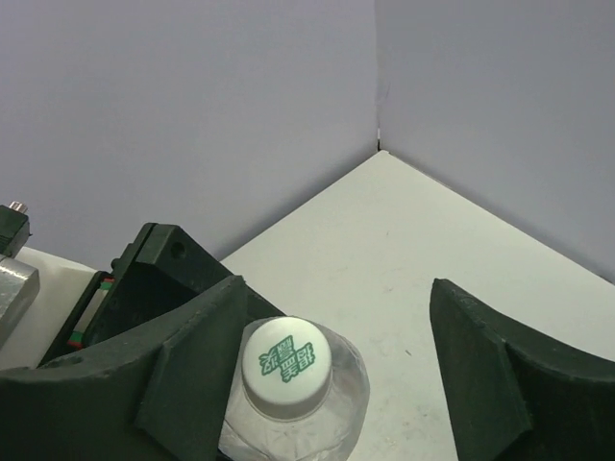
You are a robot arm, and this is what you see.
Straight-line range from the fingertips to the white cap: 3.0 cm.
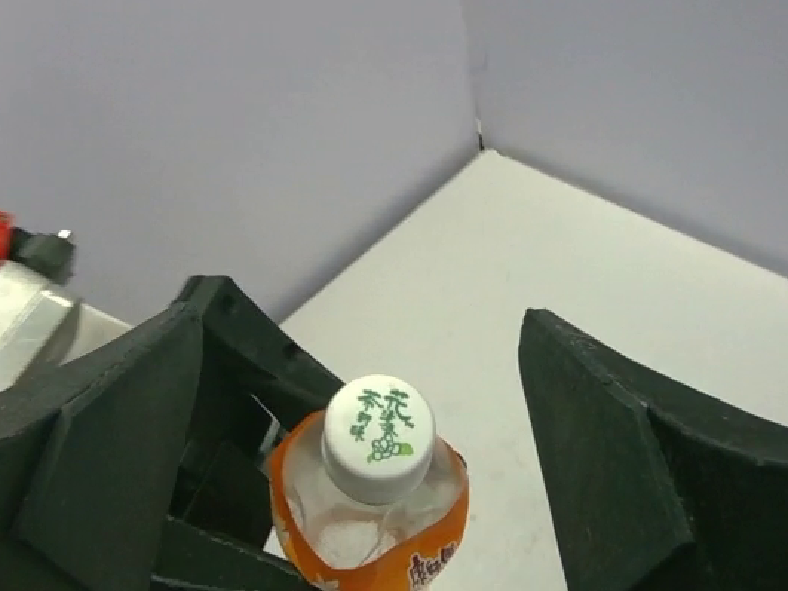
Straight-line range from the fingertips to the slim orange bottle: 4.7 cm.
